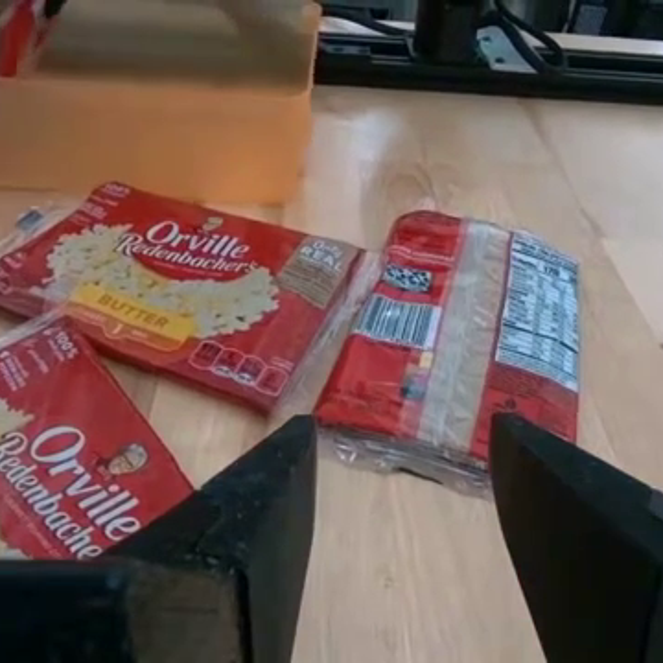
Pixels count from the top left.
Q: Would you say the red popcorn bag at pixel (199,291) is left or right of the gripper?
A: left
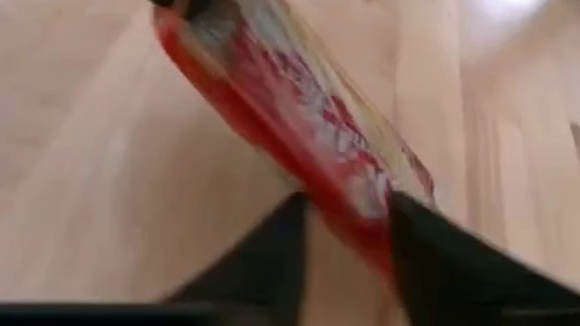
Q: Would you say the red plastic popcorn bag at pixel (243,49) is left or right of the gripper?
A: left
